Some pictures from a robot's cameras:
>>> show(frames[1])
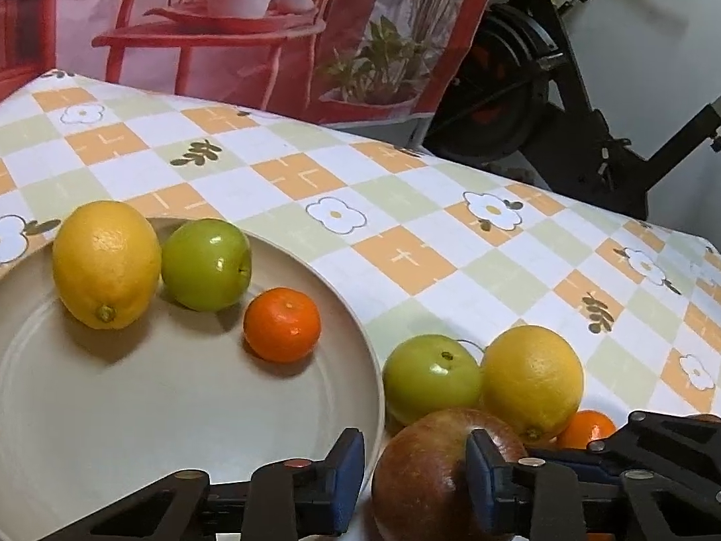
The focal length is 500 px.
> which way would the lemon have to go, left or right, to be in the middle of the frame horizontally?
Right
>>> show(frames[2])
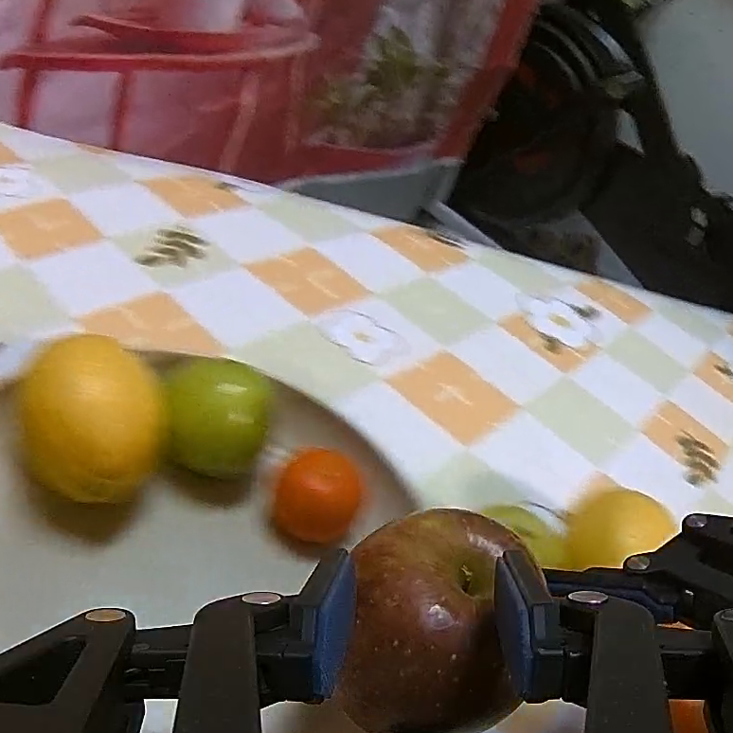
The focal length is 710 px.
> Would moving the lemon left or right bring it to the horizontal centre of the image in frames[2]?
Right
